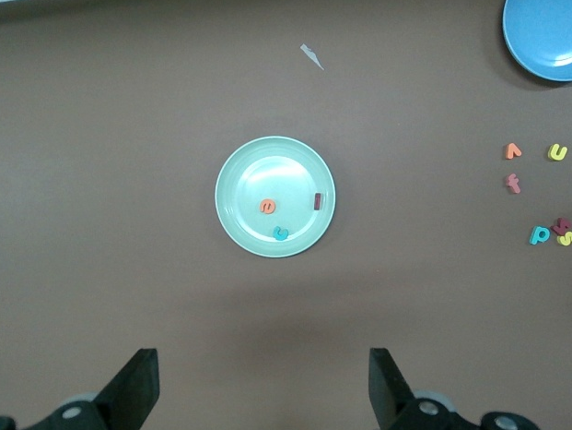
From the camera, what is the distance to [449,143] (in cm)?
59.3

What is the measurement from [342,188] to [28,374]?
25.78 inches

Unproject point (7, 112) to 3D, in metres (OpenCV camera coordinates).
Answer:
(-0.483, -0.179, 0.620)

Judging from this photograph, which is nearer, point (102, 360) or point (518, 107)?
point (518, 107)

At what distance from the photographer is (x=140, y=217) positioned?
24.36 inches

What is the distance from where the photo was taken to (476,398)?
60.9cm

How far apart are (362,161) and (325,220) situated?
0.388 ft

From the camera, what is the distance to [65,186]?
62.2 centimetres

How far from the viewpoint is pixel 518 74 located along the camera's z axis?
22.98 inches

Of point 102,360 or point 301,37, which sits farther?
point 102,360

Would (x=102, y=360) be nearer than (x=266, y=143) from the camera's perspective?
No

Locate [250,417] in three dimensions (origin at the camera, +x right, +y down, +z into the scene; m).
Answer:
(-0.064, 0.360, 0.627)

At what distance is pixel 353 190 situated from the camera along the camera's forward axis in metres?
0.603

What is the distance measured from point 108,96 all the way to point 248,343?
1.608ft

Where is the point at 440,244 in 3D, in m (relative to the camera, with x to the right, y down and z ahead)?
(0.262, 0.051, 0.601)

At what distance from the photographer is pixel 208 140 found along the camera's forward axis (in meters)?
0.608

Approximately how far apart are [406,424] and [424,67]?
2.001 ft

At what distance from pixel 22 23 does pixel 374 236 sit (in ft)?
2.296

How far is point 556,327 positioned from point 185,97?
74.3 centimetres

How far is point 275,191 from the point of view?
0.603 meters

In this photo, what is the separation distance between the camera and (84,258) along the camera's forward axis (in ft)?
2.055
